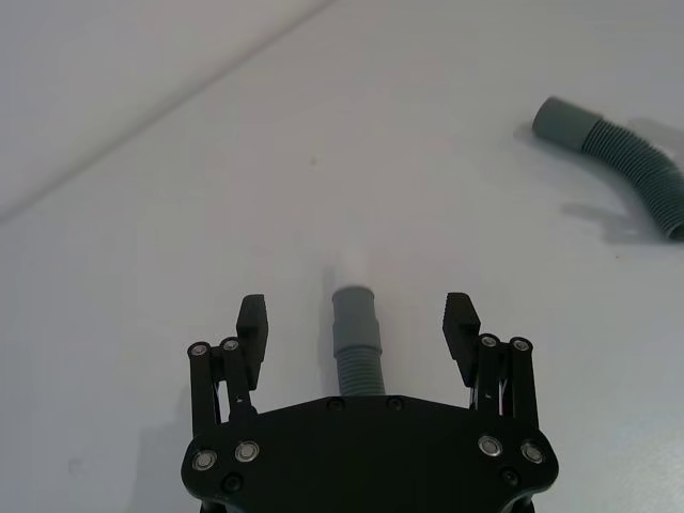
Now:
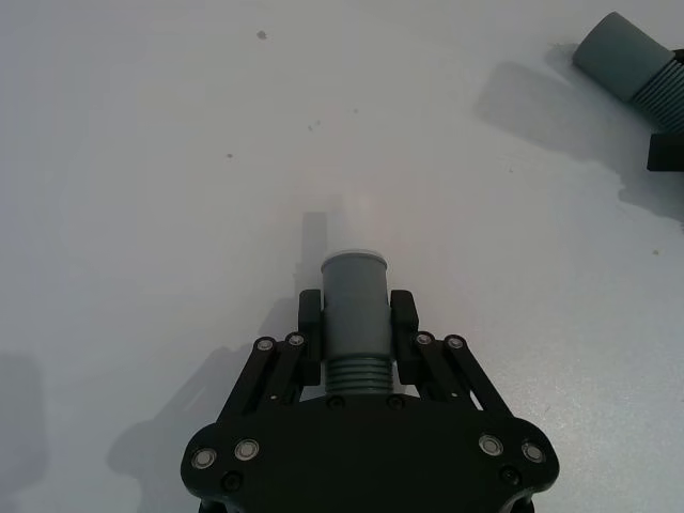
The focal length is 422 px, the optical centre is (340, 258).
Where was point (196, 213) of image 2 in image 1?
[280, 298]
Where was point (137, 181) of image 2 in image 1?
[245, 285]
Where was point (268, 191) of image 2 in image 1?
[323, 278]
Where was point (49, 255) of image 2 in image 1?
[201, 336]
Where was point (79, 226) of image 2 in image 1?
[215, 316]
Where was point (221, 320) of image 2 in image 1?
[302, 361]
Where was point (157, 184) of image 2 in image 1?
[256, 285]
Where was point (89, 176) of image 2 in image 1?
[218, 287]
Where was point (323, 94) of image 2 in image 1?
[352, 211]
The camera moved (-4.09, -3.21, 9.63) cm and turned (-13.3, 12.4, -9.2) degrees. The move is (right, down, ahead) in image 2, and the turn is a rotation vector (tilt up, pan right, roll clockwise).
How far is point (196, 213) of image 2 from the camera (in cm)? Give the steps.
Match in image 1: (280, 298)
Lens distortion: small
Without the rotation = (280, 298) rotated by (13.3, -12.4, 9.2) degrees = (183, 180)
Disparity in y = 180 - 213 = -33 px
Pixels from centre = 180 - 258 = -78 px
Depth = (focal length · move down - pixels from centre · move ahead) / disparity = (422 · (-3.21) - (-78) · 9.63) / (-33) = (-1354.62 - (-751.14)) / (-33) = -603.48 / (-33) = 18.3 cm
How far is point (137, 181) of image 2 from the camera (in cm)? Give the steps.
Match in image 1: (245, 285)
Lens distortion: small
Without the rotation = (245, 285) rotated by (13.3, -12.4, 9.2) degrees = (145, 160)
Disparity in y = 160 - 181 = -21 px
Pixels from centre = 160 - 258 = -98 px
Depth = (focal length · move down - pixels from centre · move ahead) / disparity = (422 · (-3.21) - (-98) · 9.63) / (-21) = (-1354.62 - (-943.74)) / (-21) = -410.88 / (-21) = 19.6 cm
